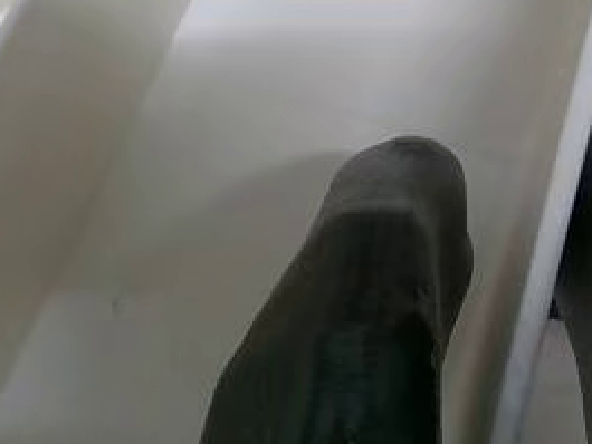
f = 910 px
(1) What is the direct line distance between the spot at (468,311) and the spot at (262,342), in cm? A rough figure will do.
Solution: 3 cm
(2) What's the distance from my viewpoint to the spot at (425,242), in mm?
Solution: 74 mm
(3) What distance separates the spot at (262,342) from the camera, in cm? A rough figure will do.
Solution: 7 cm
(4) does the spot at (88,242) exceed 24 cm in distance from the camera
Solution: nope
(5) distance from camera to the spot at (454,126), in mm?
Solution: 127 mm
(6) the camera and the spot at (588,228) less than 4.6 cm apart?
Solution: nope
